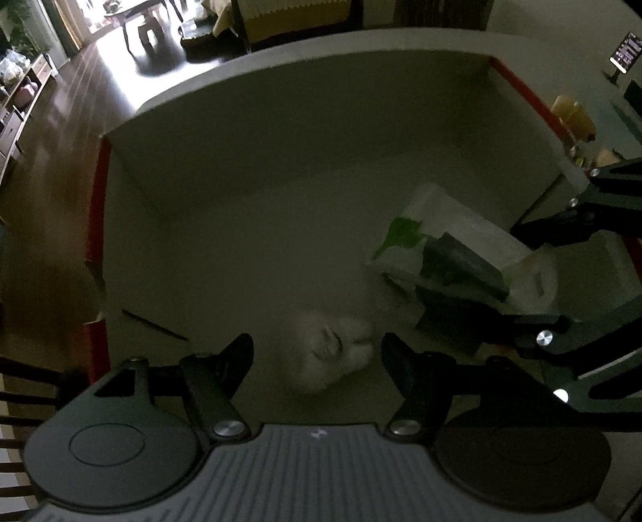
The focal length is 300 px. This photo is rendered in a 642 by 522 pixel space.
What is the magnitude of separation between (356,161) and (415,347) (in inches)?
6.08

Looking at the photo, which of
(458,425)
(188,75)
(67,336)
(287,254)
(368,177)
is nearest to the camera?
(458,425)

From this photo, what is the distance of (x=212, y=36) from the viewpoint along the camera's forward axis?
1.638m

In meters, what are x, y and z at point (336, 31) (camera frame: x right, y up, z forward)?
(0.111, 1.489, 1.466)

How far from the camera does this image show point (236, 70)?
1.049 ft

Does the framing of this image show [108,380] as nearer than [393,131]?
Yes

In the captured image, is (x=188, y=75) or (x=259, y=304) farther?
(x=188, y=75)

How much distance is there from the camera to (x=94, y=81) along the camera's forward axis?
5.708 ft

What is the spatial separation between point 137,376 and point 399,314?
0.160m

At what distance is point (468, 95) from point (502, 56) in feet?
1.145

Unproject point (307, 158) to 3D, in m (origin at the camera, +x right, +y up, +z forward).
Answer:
(-0.008, 0.084, 0.220)

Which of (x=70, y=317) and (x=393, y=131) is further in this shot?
(x=70, y=317)

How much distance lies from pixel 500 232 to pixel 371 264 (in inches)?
3.36

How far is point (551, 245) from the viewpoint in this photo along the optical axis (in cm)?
13.6

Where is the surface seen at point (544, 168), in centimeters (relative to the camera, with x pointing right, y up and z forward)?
(16.0, 7.0, 16.0)

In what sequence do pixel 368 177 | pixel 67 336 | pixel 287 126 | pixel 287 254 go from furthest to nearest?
pixel 67 336, pixel 368 177, pixel 287 254, pixel 287 126

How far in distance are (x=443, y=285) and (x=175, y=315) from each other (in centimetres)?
16.6

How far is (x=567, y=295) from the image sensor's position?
0.170m

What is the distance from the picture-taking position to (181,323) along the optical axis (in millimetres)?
185

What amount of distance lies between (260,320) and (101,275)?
111mm

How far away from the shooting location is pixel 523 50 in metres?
0.381

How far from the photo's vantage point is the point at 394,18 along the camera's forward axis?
1485mm

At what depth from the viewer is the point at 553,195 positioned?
16.1cm
